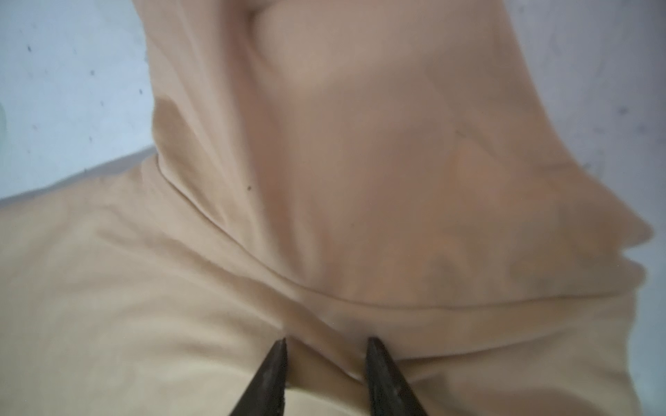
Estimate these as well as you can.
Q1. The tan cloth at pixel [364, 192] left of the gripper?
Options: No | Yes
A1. No

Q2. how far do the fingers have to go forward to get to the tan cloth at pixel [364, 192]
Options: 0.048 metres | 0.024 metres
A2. 0.024 metres

